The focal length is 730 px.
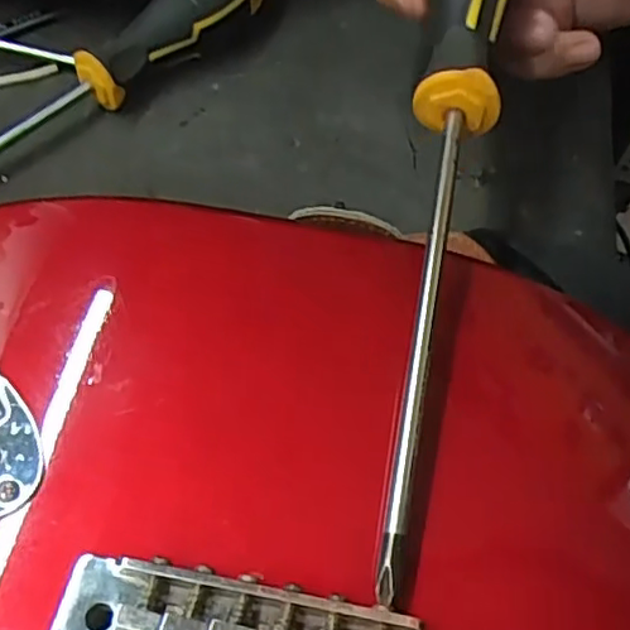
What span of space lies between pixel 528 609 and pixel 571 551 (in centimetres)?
1.9

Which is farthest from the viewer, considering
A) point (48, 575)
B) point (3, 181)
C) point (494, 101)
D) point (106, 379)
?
point (3, 181)

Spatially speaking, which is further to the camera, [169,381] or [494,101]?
[494,101]

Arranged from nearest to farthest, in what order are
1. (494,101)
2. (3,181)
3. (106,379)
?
1. (106,379)
2. (494,101)
3. (3,181)

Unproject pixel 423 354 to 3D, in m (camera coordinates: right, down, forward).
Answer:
(0.029, 0.010, 0.191)

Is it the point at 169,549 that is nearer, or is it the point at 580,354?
the point at 169,549

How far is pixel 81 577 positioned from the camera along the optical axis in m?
0.170

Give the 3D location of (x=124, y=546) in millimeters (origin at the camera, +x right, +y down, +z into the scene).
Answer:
(-46, 55, 174)

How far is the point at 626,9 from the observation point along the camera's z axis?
312 mm

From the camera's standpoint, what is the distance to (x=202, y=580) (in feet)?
0.535

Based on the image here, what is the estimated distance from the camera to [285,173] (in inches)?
11.99

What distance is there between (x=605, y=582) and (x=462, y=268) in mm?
100

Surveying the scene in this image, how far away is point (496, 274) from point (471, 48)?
75 mm

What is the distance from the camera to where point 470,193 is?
1.003 ft

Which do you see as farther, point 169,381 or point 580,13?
point 580,13

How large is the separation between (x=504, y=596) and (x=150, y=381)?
10.7 centimetres

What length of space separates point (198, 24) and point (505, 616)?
26.3cm

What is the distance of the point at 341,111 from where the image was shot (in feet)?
1.069

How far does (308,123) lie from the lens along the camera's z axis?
320 millimetres

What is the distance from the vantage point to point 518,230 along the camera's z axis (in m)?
0.288

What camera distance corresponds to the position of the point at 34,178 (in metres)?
0.300

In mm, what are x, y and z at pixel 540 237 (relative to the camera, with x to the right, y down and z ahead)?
(89, -30, 288)

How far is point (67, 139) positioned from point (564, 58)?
20.6 centimetres
